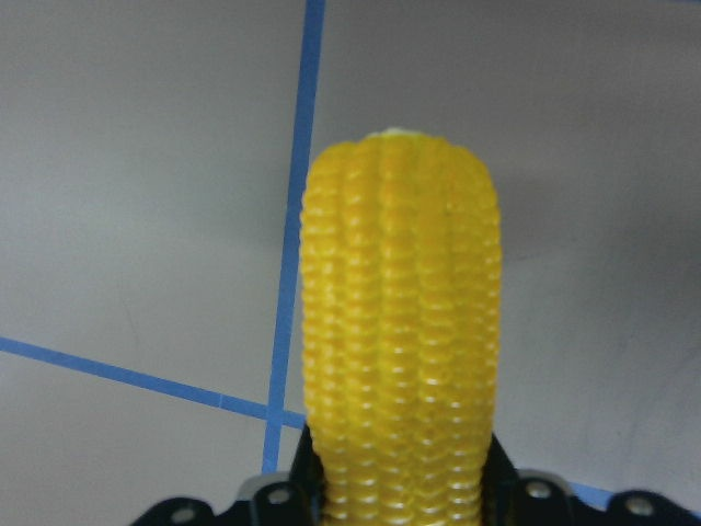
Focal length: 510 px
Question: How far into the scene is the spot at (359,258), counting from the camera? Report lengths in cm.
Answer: Its depth is about 11.5 cm.

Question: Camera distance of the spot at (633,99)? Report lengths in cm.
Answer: Its depth is about 20.7 cm.

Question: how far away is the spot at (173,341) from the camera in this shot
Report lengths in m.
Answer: Its depth is about 0.281 m.

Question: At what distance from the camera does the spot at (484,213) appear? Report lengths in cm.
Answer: Approximately 12.0 cm.

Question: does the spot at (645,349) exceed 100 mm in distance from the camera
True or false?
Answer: true

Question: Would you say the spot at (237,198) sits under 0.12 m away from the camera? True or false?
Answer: false

